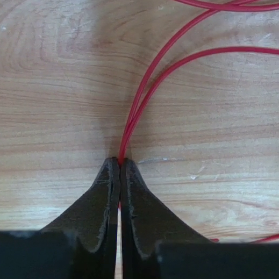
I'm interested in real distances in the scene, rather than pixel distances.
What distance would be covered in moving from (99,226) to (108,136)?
67 mm

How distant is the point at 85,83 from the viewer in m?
0.129

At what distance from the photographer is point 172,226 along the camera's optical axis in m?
0.080

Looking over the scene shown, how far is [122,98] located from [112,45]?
0.069ft

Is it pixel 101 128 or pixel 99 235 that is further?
pixel 101 128

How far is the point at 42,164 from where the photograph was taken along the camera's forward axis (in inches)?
6.01

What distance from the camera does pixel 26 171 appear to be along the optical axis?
15.5cm

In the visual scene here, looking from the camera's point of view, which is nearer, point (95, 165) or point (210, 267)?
point (210, 267)

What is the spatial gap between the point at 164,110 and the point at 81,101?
32mm

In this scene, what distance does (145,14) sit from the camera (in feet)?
0.374

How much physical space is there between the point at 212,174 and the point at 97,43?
7.4 centimetres

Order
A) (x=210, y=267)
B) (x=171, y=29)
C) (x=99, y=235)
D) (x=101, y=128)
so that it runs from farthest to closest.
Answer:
1. (x=101, y=128)
2. (x=171, y=29)
3. (x=99, y=235)
4. (x=210, y=267)

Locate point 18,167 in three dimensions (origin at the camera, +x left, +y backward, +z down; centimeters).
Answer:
(5.4, -15.4, 1.2)

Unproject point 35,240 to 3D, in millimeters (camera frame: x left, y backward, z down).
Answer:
(10, -32, 9)

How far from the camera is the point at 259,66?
12.4cm

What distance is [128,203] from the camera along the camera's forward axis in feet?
0.311

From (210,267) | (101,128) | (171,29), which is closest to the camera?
(210,267)

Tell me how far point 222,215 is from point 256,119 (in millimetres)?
53

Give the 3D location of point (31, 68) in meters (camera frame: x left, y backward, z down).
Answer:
(0.040, -0.126, -0.026)

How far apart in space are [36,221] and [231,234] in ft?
0.318

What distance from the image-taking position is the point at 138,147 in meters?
0.145

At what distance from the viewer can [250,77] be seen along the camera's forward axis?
12.6cm

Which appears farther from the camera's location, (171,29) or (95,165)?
(95,165)
